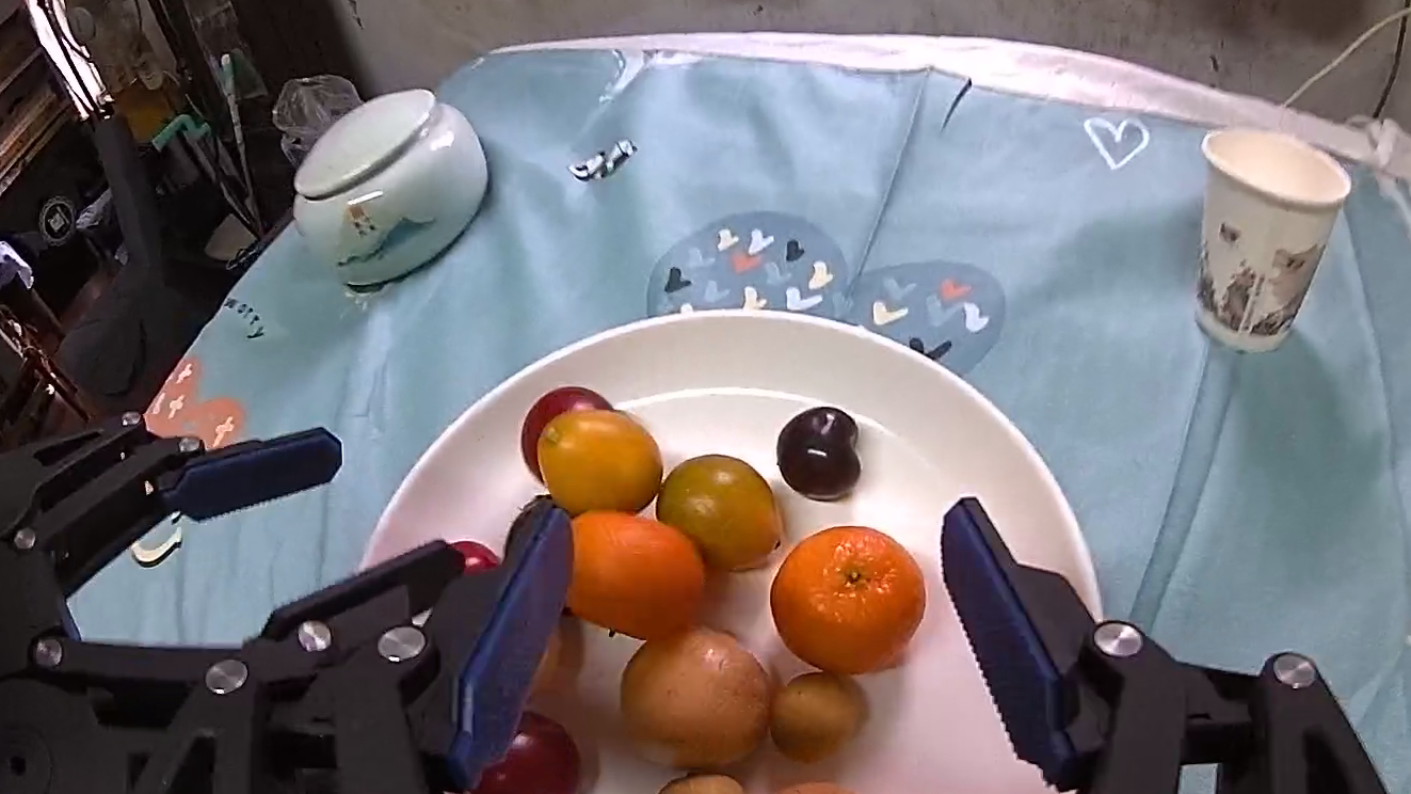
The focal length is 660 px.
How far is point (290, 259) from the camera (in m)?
0.401
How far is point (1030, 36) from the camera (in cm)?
81.4
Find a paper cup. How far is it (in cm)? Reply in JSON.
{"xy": [1277, 192], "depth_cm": 18.8}
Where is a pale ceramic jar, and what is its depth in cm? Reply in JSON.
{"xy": [394, 177], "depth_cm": 33.0}
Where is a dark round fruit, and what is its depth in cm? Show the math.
Location: (820, 443)
Edges: (815, 408), (820, 500)
Span in pixels = √((820 − 815)² + (500 − 408)²) = 92 px
Real span ≈ 3.2 cm
Depth = focal length × real span ÷ span in pixels = 660 × 3.2 ÷ 92 = 23.0 cm
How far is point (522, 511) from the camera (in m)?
0.237
